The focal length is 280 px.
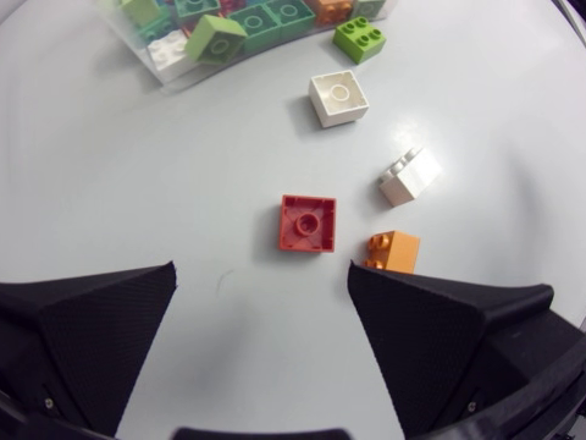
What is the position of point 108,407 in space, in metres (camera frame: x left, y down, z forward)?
(0.048, 0.053, 0.050)

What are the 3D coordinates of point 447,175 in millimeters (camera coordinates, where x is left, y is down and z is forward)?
(-123, -32, 193)

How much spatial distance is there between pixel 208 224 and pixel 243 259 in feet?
0.108

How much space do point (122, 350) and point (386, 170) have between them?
0.611 ft

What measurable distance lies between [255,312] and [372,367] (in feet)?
0.308

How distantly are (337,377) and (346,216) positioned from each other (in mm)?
112

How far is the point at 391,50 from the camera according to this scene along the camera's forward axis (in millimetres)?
203

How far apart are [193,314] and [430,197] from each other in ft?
0.613

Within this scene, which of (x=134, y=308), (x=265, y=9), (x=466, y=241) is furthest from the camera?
(x=466, y=241)

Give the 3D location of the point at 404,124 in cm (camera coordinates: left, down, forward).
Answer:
(-8.9, -7.2, 19.5)

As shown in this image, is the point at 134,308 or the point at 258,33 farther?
the point at 258,33

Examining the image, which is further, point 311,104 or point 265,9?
point 311,104

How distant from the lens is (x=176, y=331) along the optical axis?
166mm

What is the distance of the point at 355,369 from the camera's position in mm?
172

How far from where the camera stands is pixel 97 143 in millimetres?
174

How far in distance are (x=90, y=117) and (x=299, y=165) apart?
180 mm

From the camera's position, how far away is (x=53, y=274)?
0.159m

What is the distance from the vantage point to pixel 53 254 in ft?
0.529

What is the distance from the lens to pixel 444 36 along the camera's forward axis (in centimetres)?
21.3

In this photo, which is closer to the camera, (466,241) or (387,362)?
(387,362)

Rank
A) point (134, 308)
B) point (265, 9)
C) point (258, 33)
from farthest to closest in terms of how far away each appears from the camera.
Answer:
point (258, 33), point (265, 9), point (134, 308)

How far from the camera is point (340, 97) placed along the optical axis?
0.174m

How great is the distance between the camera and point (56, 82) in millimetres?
176
